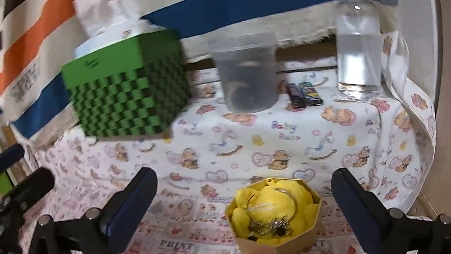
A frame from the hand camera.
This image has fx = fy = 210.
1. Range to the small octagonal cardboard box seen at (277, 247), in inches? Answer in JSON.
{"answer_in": 7.1}
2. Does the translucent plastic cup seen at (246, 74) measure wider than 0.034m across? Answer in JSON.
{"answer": true}
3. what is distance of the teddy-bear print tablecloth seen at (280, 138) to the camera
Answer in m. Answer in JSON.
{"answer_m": 0.262}
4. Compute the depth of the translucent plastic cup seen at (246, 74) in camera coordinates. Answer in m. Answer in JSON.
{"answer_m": 0.260}
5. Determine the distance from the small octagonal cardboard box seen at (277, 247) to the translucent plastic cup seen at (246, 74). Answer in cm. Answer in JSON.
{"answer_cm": 20.9}
